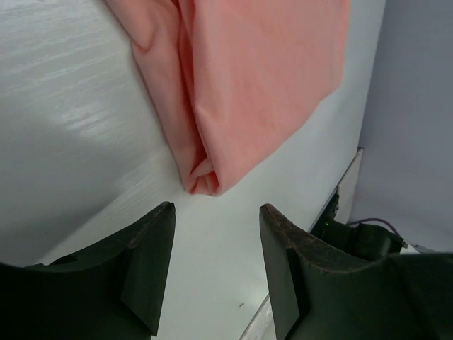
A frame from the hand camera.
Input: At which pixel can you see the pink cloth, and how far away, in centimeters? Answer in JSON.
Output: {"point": [262, 85], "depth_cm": 18.6}
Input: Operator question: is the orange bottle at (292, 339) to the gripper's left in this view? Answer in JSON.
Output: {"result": null}
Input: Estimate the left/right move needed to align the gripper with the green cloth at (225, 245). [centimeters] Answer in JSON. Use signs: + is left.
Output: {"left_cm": null}
